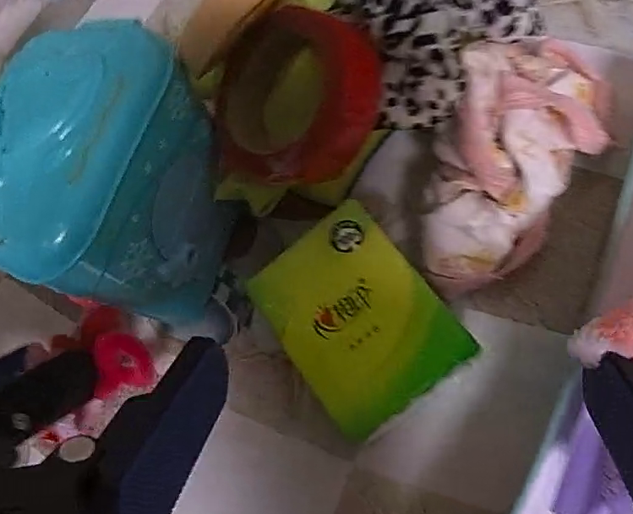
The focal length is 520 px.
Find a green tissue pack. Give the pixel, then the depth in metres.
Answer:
(362,323), 0.151 metres

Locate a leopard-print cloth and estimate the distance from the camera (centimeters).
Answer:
(434, 11), 13.1 centimeters

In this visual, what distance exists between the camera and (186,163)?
0.157m

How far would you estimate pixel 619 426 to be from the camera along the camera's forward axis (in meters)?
0.086

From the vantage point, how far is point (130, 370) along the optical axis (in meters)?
0.174

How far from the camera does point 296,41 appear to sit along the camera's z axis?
0.139 metres

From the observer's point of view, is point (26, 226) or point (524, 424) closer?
point (26, 226)

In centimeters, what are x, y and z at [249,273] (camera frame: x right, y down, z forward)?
(-2.5, 0.6, 19.7)

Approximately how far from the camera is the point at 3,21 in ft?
1.133

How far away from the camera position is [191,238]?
17.0cm

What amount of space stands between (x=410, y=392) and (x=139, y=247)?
0.087 m

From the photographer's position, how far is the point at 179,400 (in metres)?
0.096

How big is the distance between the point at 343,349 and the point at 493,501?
2.70 inches

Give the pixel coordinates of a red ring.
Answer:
(299, 95)

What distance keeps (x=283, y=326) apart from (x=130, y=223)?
0.056m

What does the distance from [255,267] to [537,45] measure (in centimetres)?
13.3

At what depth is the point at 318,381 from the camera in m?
0.151

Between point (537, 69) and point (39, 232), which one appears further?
point (537, 69)

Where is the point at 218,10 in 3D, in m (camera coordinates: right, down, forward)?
(-0.030, -0.068, 0.133)

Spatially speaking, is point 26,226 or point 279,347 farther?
point 279,347
